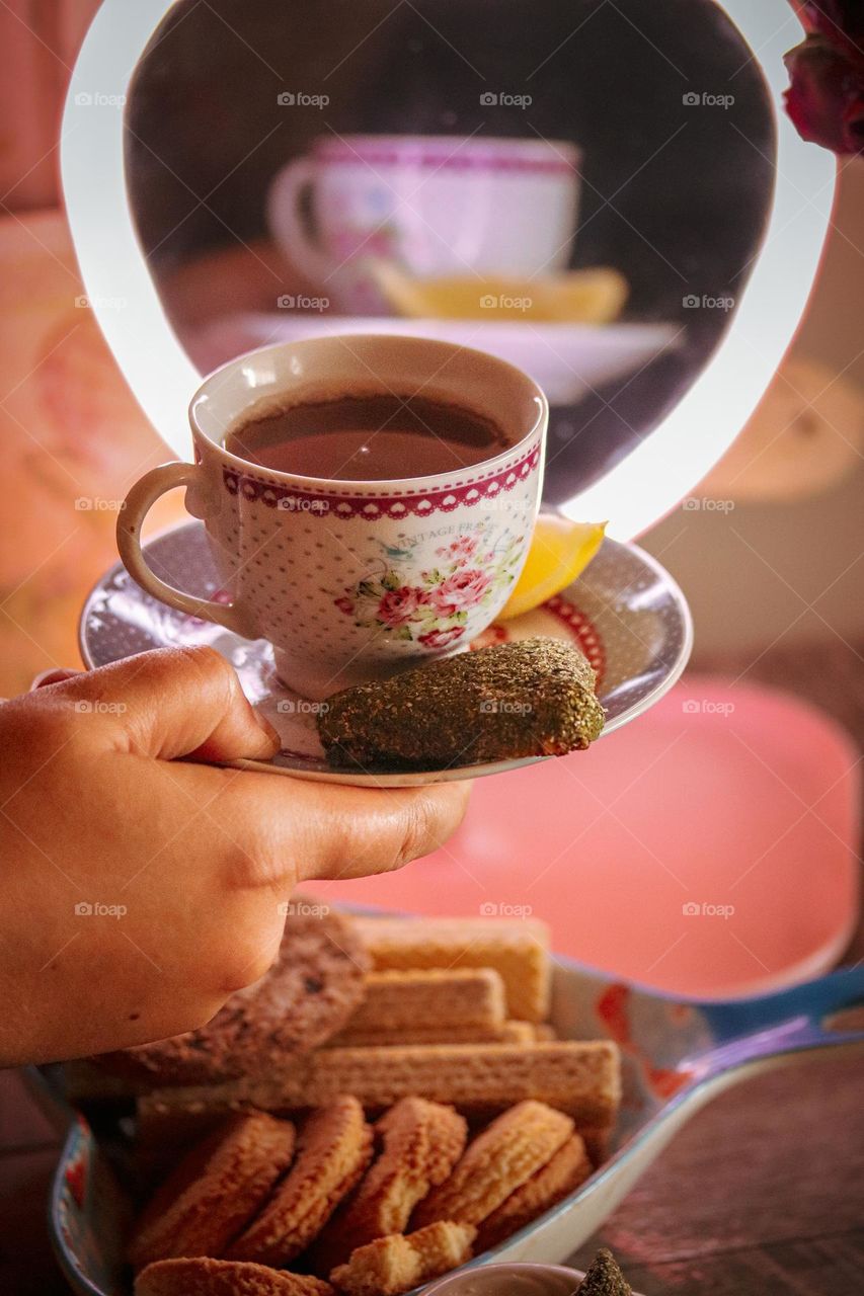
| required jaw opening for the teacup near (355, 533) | 9.2 centimeters |
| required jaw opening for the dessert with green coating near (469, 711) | 2.3 centimeters |
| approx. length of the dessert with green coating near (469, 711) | 5.8 centimeters |
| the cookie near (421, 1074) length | 12.5 centimeters |
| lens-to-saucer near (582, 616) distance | 43.6 centimeters |
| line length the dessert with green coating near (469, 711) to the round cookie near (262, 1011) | 14.1 centimeters |
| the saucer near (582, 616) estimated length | 14.4 centimeters |
